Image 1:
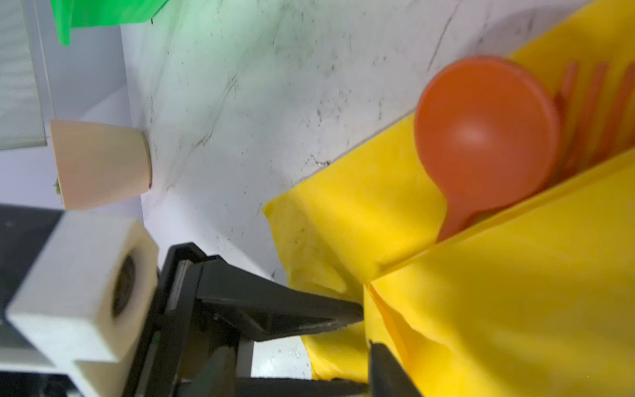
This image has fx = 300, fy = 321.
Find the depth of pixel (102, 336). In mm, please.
72mm.

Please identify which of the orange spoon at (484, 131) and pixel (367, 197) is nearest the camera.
The orange spoon at (484, 131).

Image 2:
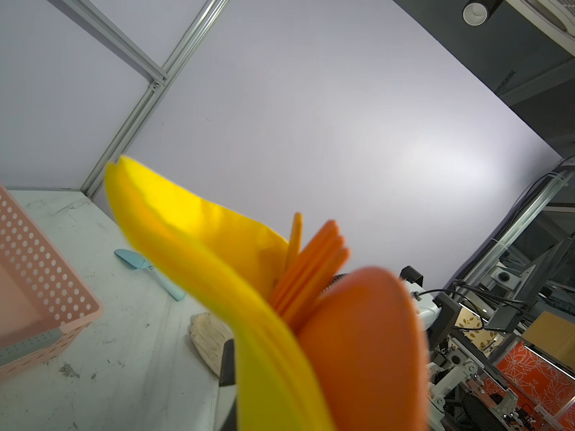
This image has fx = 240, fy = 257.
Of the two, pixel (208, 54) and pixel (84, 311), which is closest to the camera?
Pixel (84, 311).

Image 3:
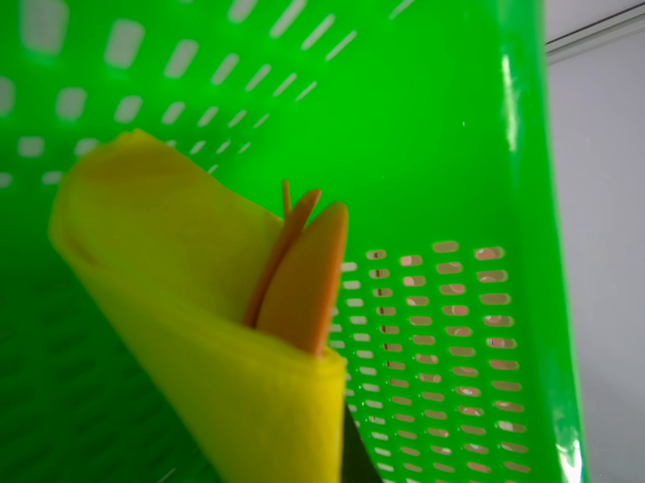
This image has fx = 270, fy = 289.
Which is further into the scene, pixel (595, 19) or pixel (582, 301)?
Pixel (582, 301).

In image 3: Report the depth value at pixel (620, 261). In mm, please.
549mm.

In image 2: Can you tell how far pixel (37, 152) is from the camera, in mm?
542mm.

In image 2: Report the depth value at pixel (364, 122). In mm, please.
695mm.

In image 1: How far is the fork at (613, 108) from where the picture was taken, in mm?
73mm.

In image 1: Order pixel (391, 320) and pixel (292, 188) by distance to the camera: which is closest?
Pixel (391, 320).

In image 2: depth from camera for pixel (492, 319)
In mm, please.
571mm.

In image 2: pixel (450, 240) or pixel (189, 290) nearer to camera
Pixel (189, 290).

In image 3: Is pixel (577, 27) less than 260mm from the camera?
No.

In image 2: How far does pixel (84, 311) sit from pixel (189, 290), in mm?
415mm.

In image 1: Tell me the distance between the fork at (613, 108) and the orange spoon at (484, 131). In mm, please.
26mm.

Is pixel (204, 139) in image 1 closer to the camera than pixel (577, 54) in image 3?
Yes.

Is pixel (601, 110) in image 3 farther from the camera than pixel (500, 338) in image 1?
Yes.

